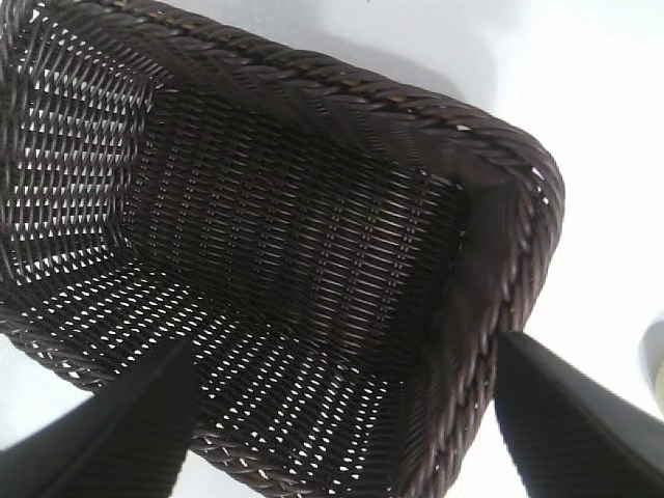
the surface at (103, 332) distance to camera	304 millimeters
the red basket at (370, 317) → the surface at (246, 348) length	not visible
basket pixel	(343, 89)
